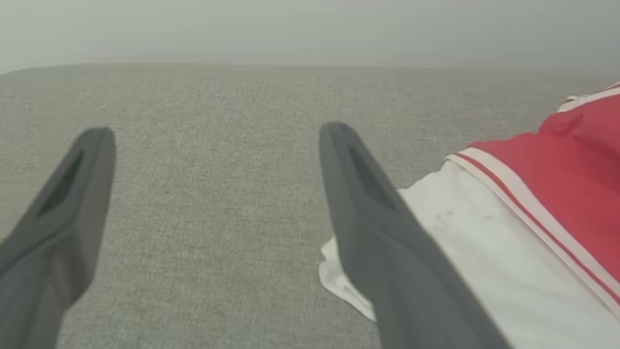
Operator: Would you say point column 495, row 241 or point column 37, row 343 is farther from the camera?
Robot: Point column 495, row 241.
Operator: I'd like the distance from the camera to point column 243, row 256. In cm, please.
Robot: 25.6 cm.
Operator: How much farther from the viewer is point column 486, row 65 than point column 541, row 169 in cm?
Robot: 32.1 cm.
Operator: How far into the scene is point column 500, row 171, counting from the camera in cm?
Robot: 29.7 cm.
